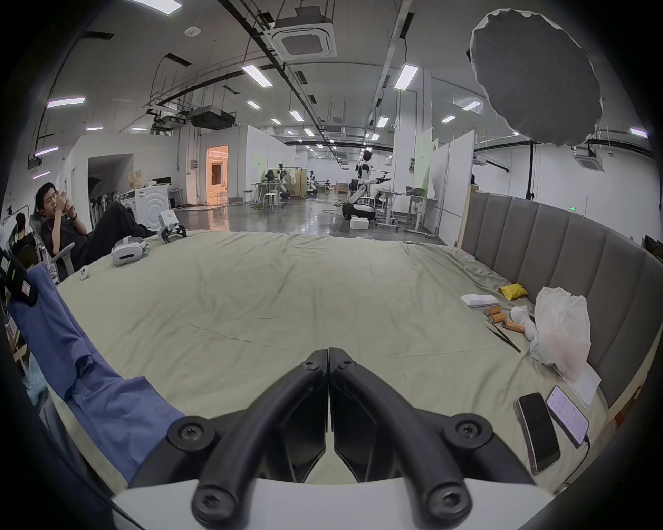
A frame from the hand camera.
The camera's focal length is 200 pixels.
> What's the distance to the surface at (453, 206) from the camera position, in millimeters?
2466 mm
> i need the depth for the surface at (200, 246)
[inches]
30.5 in
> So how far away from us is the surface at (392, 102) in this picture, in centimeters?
465.2 cm
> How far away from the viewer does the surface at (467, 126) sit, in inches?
196.9 in
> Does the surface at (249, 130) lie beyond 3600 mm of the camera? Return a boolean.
true
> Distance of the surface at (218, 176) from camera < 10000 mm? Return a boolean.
true
